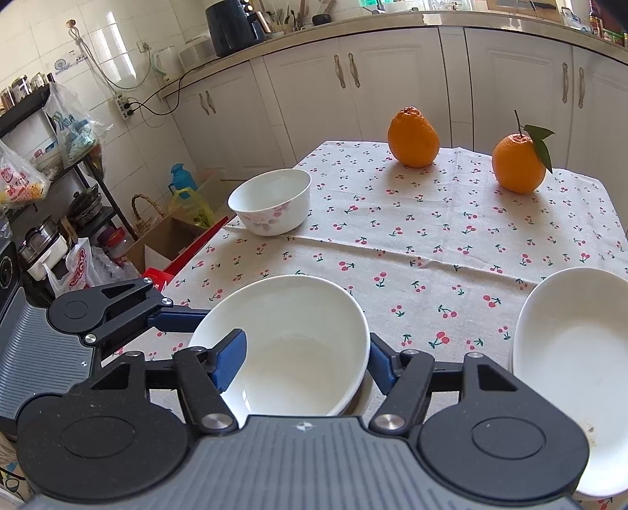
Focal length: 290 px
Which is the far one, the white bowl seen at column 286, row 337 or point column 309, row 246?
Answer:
Between point column 309, row 246 and the white bowl seen at column 286, row 337, the one that lies farther from the camera is point column 309, row 246.
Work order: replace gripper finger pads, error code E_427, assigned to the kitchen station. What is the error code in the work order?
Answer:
E_427
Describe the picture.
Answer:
A black and blue gripper is at a white bowl on a cherry-patterned tablecloth, with other white dishes and two oranges nearby in a kitchen.
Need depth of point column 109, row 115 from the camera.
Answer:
In this image, the depth of point column 109, row 115 is roughly 123.5 centimetres.
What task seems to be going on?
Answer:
The gripper seems to be picking up or placing a white bowl on the table.
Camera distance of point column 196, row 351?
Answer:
Looking through the camera, point column 196, row 351 is about 10.0 centimetres away.
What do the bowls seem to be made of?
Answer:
They seem to be made of glazed ceramic.
